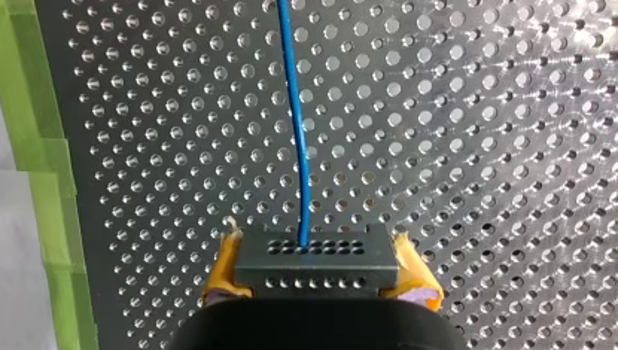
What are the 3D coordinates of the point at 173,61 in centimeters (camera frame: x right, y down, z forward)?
(-9.7, -8.1, 32.4)

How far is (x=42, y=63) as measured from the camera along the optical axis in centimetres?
34.1

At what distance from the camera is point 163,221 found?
0.356 m

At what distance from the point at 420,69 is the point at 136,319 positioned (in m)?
0.306

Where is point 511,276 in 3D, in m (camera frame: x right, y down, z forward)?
(0.144, 0.072, 0.318)

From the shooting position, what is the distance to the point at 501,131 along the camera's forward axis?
0.973 ft

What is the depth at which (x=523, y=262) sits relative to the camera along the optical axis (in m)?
0.314

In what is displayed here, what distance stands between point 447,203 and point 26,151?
0.329 metres

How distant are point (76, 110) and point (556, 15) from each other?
33.8cm

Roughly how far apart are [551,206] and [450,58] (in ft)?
0.395

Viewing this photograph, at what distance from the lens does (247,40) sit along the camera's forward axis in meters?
0.312

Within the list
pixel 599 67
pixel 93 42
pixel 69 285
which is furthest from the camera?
pixel 69 285

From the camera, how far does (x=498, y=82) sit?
0.952 feet

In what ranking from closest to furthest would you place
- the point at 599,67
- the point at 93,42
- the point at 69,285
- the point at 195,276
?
1. the point at 599,67
2. the point at 93,42
3. the point at 195,276
4. the point at 69,285

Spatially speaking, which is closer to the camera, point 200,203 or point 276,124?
point 276,124

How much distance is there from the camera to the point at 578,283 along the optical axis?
1.025 feet

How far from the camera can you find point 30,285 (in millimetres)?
397

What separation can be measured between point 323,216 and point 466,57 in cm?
14.5

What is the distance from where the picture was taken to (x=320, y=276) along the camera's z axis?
109mm

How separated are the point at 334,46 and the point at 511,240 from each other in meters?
0.181

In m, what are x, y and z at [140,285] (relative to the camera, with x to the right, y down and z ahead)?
(-0.140, 0.092, 0.374)

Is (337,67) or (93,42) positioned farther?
(93,42)

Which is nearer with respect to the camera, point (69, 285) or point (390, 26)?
point (390, 26)
